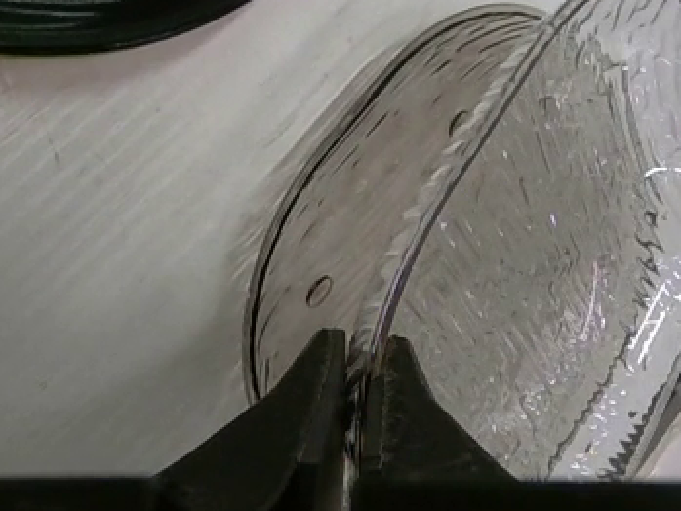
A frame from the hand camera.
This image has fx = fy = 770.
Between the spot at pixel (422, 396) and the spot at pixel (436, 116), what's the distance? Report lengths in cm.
11.8 cm
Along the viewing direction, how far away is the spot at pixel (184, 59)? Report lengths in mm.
166 mm
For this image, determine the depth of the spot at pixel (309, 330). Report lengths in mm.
199 mm
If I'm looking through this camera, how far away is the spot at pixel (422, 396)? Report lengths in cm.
10.7 cm
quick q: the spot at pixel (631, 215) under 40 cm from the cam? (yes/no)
Yes
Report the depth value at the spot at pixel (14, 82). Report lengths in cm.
14.8 cm
